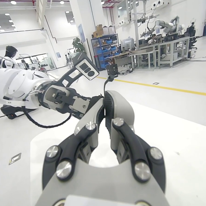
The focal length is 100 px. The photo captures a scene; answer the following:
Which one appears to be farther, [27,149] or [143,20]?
[143,20]

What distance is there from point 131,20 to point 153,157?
481.5cm

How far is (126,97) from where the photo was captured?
222.0 cm

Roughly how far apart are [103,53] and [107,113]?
511.6 cm

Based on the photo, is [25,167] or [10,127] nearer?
[25,167]

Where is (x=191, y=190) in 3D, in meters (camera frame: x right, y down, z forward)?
(0.209, 0.206, 0.252)

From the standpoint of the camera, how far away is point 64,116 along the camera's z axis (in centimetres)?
215.8

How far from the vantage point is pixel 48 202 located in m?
0.051

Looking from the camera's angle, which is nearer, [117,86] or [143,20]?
[117,86]

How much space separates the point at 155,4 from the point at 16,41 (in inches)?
295.18

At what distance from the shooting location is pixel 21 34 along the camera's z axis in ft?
18.227

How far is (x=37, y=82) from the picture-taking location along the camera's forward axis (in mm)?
247

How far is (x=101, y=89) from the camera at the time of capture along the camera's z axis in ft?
9.746

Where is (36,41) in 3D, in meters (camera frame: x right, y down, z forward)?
(-3.931, -3.714, 5.982)

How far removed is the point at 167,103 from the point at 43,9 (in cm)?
755.9

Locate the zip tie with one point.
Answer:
[110,78]

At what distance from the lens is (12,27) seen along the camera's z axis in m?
5.417

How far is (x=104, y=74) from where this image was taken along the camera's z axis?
176.16 inches
